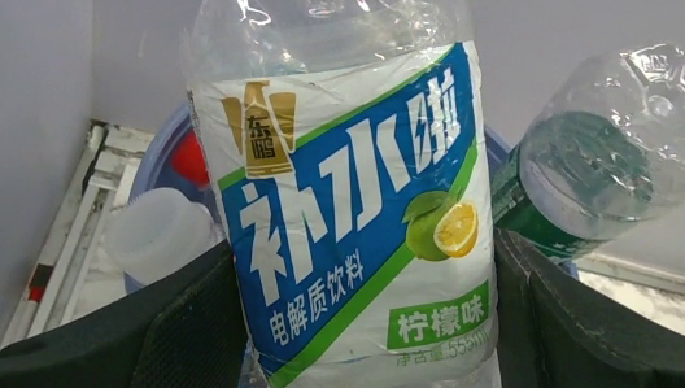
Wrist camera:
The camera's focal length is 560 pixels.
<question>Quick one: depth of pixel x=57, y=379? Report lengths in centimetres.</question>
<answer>6.4 centimetres, roughly.</answer>
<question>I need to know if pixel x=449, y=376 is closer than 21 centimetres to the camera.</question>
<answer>Yes</answer>
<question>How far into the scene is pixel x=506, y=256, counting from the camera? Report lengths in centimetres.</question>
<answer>12.0 centimetres or so.</answer>
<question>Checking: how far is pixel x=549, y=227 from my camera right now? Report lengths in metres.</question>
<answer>I'd estimate 0.220 metres.</answer>
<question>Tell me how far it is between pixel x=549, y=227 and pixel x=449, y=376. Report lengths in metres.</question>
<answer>Around 0.119 metres, point to point.</answer>
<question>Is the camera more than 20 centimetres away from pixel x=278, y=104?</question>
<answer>No</answer>
